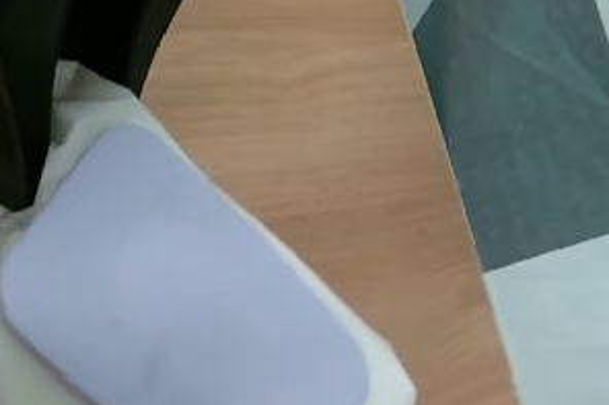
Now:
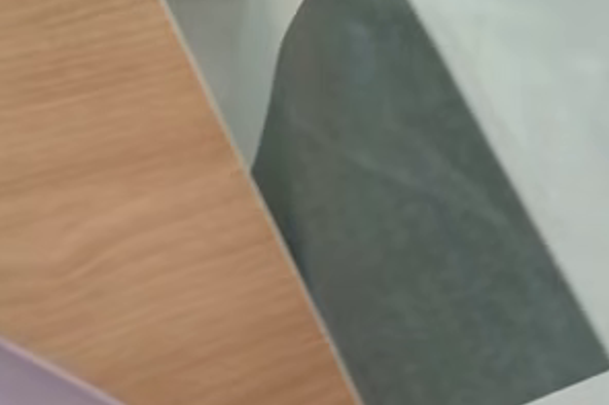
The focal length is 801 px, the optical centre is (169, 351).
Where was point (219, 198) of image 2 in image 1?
[395, 62]
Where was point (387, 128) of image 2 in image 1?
[535, 28]
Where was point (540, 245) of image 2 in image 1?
out of view
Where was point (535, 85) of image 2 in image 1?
out of view
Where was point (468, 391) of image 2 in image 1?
[554, 226]
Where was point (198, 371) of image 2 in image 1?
[370, 179]
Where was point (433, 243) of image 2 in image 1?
[551, 116]
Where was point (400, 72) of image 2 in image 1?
out of view
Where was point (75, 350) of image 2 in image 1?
[295, 144]
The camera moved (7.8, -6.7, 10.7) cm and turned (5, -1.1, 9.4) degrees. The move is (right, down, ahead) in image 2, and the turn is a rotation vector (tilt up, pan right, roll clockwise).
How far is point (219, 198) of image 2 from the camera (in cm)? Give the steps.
In image 1: (395, 62)
Lens distortion: small
Corrected for the turn = (395, 62) rotated by (-5, 1.1, -9.4) degrees = (361, 104)
Shift in x = 361 - 219 = 142 px
Pixels from centre = 361 - 169 = 192 px
Depth = (focal length × move right - pixels from centre × move ahead) / shift = (801 × 7.8 - 192 × 10.7) / 142 = (6247.8 - 2054.4) / 142 = 4193.4 / 142 = 29.5 cm
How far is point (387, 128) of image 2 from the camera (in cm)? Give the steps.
In image 1: (535, 28)
Lens distortion: small
Corrected for the turn = (535, 28) rotated by (-5, 1.1, -9.4) degrees = (490, 50)
Shift in x = 490 - 387 = 103 px
Pixels from centre = 490 - 169 = 321 px
Depth = (focal length × move right - pixels from centre × move ahead) / shift = (801 × 7.8 - 321 × 10.7) / 103 = (6247.8 - 3434.7) / 103 = 2813.1 / 103 = 27.3 cm
